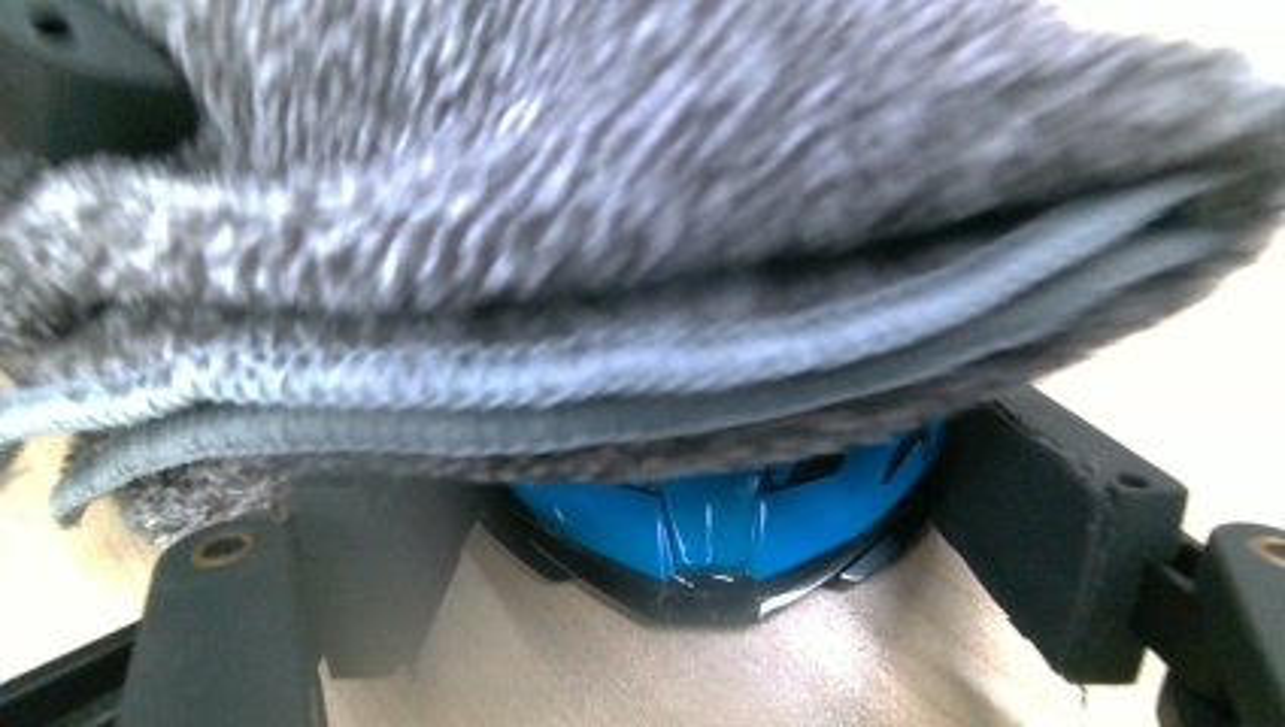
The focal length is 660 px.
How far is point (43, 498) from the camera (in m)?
0.104
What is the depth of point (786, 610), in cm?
9.5
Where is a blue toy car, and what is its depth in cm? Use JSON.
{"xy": [701, 549], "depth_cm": 8.4}
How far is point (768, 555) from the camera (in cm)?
8.4
